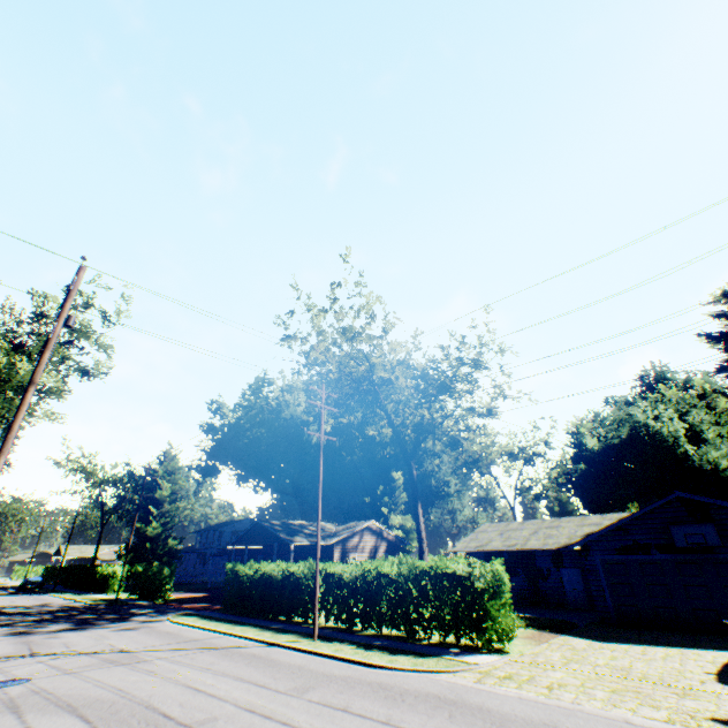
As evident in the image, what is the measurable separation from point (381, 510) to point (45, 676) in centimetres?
4860

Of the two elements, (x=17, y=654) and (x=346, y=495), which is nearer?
(x=17, y=654)

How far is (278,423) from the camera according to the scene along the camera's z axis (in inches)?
2504

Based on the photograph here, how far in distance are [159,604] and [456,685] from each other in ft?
101

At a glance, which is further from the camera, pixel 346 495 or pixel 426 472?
pixel 426 472

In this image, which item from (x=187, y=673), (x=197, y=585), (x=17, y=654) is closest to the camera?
(x=187, y=673)

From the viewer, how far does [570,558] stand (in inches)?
971

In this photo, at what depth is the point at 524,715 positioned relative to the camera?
8.11m

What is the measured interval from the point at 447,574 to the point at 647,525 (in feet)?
37.8

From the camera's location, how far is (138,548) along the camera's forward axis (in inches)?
1934

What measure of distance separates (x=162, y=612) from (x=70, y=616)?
18.9ft

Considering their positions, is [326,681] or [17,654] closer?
[326,681]

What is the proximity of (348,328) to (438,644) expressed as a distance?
2282 centimetres

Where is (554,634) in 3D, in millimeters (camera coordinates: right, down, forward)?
(8439, 12083, 16326)

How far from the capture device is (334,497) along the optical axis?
66.9 m

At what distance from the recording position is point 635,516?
18.8 m

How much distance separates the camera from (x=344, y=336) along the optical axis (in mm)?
33535

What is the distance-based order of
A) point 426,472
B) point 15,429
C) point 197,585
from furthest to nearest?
point 426,472, point 197,585, point 15,429

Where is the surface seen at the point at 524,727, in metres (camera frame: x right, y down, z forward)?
(3.31, 7.54, 7.57)

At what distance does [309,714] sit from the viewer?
27.5 feet

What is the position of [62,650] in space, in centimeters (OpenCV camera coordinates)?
(-1246, 1193, 1507)

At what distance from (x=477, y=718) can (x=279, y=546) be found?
3748 cm

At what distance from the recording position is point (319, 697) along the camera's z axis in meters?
9.44
